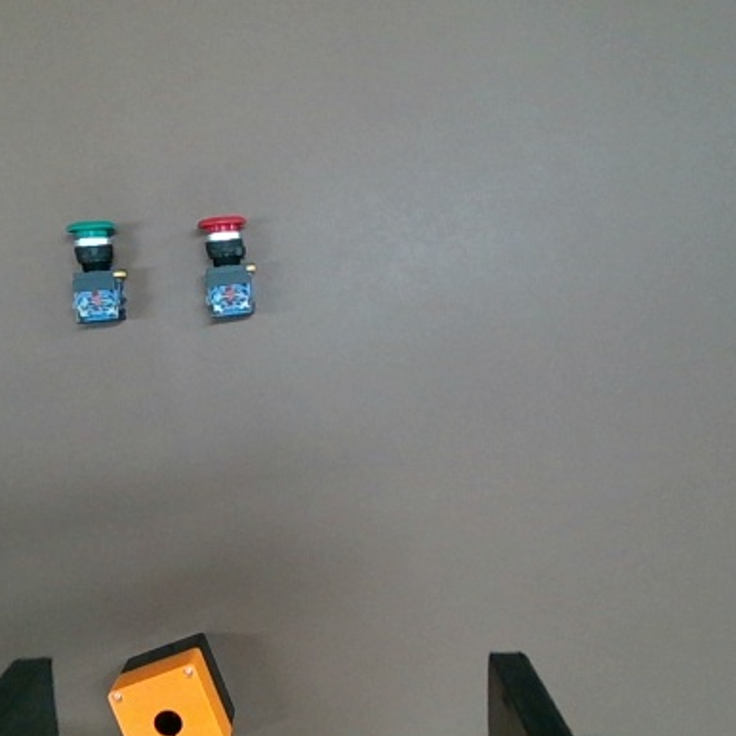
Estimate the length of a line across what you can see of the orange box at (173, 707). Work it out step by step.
True size ≈ 8.5 cm
Edge pixels: (121, 728), (224, 688)
Apparent size = √((224 − 121)² + (728 − 688)²) = 110 px
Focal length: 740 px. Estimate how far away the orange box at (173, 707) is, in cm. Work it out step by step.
Depth = focal length × true size / apparent size = 740 × 8.5 / 110 = 57.2 cm
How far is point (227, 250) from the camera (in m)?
0.58
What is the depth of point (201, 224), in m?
0.58
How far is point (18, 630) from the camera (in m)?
0.63
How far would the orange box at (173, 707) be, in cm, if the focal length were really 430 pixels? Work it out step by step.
Depth = focal length × true size / apparent size = 430 × 8.5 / 110 = 33.2 cm
